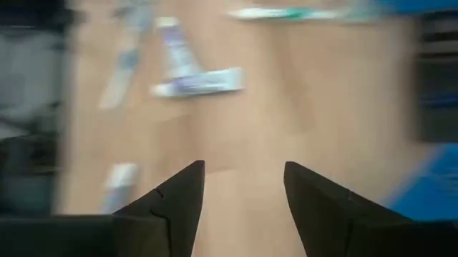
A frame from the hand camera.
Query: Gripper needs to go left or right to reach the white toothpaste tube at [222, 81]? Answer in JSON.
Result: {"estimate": "left"}
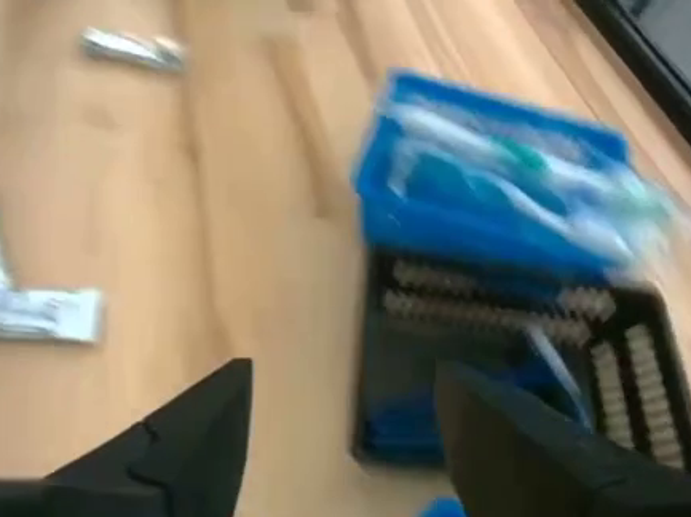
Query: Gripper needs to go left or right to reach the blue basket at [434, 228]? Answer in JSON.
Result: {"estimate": "right"}
